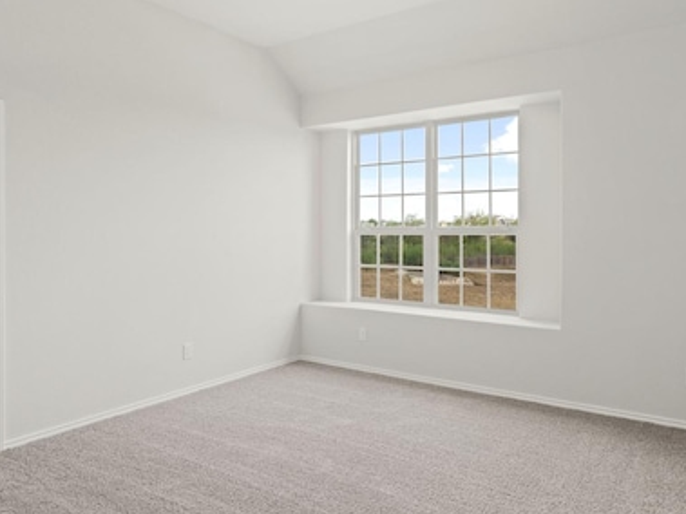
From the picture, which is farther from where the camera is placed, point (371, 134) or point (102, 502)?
point (371, 134)

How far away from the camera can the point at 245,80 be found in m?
4.88

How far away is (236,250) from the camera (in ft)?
16.0

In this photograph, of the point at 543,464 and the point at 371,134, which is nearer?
the point at 543,464

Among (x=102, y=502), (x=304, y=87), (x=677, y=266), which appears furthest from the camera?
(x=304, y=87)

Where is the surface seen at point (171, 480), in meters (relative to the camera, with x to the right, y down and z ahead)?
(-0.85, 1.11, 3.02)

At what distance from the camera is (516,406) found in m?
4.08

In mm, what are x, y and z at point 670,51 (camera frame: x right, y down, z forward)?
(2085, -1306, 3470)

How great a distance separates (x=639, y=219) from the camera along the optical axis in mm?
3649

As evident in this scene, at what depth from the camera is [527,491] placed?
9.10 feet

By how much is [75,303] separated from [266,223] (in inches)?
69.8

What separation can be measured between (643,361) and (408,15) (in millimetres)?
2897

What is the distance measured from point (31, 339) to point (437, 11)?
3.39m

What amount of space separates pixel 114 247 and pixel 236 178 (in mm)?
1198

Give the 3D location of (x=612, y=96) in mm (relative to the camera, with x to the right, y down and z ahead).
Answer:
(1818, -1079, 3718)

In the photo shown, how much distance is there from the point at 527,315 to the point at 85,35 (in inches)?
147

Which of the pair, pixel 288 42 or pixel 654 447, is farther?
pixel 288 42

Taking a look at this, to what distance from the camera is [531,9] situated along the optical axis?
3.71 metres

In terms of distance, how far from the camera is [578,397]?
398 centimetres

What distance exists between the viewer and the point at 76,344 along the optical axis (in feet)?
12.7

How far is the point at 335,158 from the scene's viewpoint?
5.63 metres

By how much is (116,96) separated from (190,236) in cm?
113

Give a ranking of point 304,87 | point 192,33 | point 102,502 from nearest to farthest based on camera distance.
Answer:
point 102,502, point 192,33, point 304,87
